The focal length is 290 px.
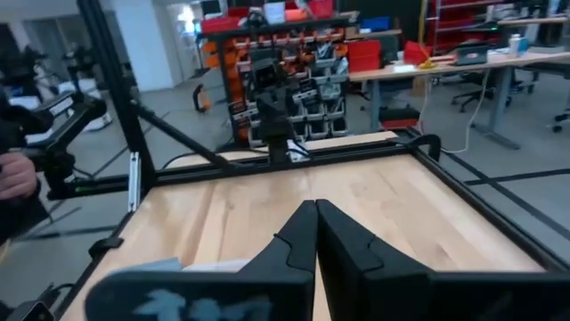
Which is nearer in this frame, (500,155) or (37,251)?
(37,251)

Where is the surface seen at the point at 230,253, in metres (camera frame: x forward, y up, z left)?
(0.518, -0.164, 0.101)

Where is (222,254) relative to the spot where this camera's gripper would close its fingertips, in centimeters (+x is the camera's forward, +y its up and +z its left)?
(40.9, -14.7, 12.6)

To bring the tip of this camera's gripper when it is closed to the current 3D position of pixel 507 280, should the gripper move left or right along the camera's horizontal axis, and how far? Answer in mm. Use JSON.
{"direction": "right", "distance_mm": 16}

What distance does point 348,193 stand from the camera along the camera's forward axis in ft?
2.13

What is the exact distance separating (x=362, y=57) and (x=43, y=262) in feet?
8.69

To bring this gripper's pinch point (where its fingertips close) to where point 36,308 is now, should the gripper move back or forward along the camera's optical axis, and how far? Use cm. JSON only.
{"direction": "forward", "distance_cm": 28.7}

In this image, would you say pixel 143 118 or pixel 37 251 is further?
pixel 37 251

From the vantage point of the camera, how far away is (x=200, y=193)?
72.6 centimetres

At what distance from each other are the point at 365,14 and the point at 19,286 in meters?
4.07

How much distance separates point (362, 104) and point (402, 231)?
336.4cm

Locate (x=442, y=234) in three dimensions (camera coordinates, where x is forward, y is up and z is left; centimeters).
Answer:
(49.7, -12.5, -26.9)

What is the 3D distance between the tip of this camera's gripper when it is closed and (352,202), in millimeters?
525

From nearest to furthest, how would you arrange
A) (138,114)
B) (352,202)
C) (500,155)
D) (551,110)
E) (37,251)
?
(352,202)
(138,114)
(37,251)
(500,155)
(551,110)

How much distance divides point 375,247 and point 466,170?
8.165ft

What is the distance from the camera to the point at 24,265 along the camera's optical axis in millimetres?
1834

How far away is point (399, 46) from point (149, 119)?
11.868ft

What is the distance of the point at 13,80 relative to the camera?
3.06 m

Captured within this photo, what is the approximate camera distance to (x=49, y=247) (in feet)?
6.45

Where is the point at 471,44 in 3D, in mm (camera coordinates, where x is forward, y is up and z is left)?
(2141, 883, -1383)

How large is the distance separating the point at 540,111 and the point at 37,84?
221.33 inches

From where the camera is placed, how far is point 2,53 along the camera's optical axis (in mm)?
3157

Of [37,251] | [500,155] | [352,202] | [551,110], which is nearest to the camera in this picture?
[352,202]

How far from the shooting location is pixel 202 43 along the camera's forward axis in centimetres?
243.0

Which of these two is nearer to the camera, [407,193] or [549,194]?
[407,193]

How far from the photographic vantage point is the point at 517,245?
0.46m

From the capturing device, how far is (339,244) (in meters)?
0.07
